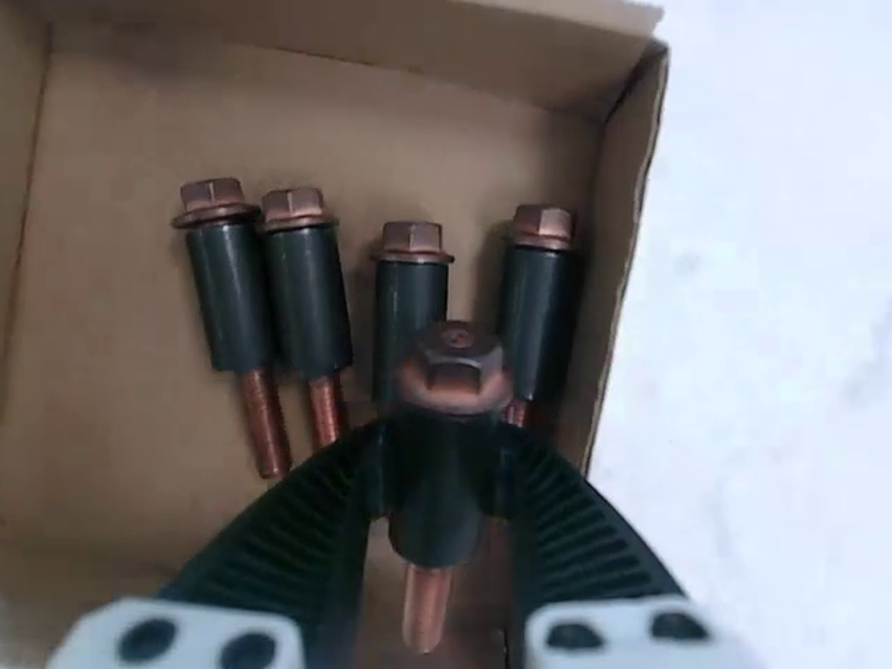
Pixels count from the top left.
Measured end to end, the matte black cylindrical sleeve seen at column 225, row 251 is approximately 3.5 centimeters.
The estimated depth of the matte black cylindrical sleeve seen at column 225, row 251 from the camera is 15.2 centimeters.
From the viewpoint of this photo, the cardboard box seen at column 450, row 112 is 16.2 centimeters away.
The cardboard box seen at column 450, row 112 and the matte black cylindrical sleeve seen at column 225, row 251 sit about 6.7 centimeters from each other.
